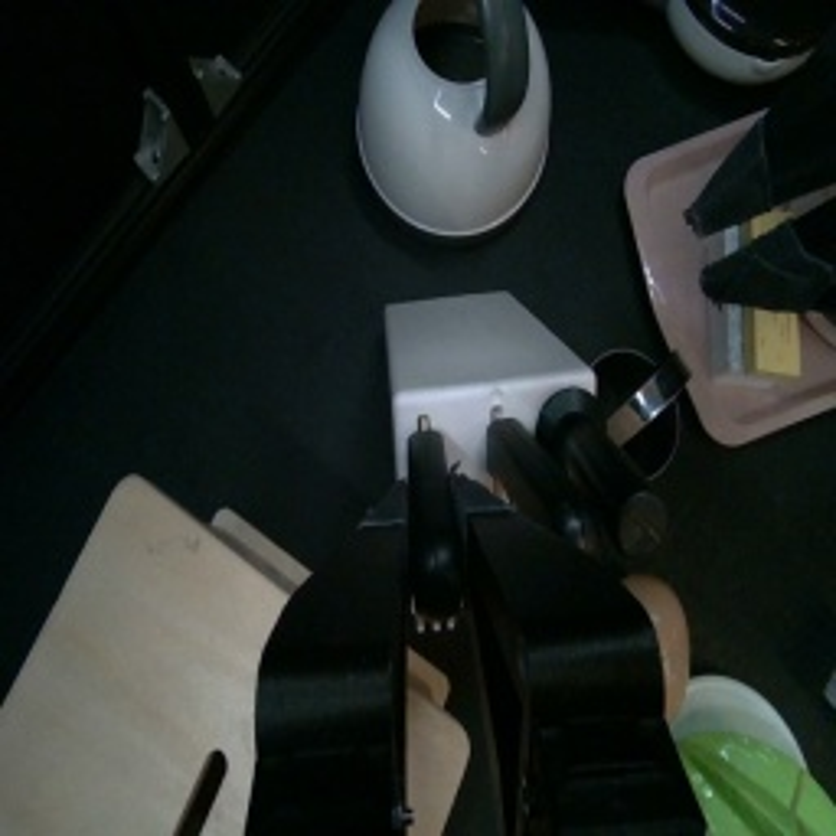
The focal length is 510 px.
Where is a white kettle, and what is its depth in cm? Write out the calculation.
Position in the image: (455, 109)
Endpoints: (357, 119), (546, 119)
Span in the image = 546 − 357 = 189 px
Actual span ≈ 11.3 cm
Distance = focal length × actual span ÷ span in the image = 510 × 11.3 ÷ 189 = 30.5 cm
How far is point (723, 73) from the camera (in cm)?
33.6
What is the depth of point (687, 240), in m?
0.329
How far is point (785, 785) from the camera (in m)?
0.241
